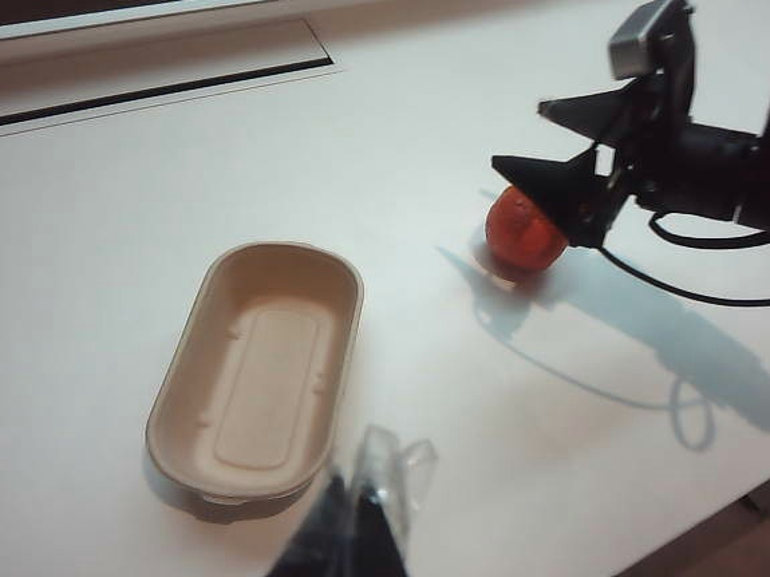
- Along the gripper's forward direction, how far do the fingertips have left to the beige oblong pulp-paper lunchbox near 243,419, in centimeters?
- 25.3 cm.
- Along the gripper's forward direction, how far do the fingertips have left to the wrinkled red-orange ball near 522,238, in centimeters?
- 37.5 cm.
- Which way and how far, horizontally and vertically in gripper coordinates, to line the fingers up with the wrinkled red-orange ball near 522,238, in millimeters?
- It's 99 mm right and 146 mm down in the gripper's frame.
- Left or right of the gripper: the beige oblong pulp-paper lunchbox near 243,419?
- Looks like left.
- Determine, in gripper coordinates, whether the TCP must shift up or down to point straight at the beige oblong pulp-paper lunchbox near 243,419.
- It's down in the gripper's frame.
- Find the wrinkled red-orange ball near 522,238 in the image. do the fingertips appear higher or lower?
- The fingertips are lower in the image.
